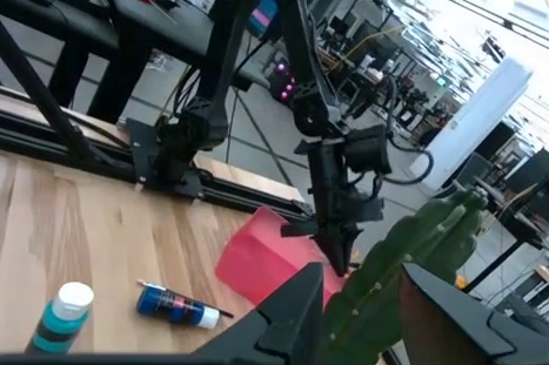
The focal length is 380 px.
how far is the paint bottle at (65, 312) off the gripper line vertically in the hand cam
Down 14.3 cm.
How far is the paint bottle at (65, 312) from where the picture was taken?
33.1 cm.
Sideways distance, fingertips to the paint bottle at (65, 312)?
Left 23.8 cm.
